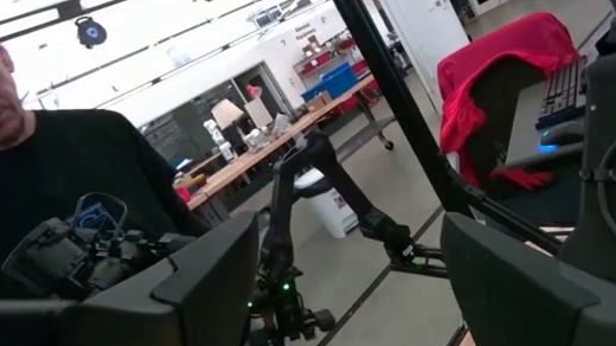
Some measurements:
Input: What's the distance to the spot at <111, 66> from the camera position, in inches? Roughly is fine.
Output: 157 in
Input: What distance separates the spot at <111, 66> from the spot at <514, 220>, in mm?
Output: 4284 mm
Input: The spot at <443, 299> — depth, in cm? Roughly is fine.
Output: 207 cm
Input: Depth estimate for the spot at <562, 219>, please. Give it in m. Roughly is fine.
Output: 1.24 m
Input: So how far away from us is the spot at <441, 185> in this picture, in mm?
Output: 674 mm
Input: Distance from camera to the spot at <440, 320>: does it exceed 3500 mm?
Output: no
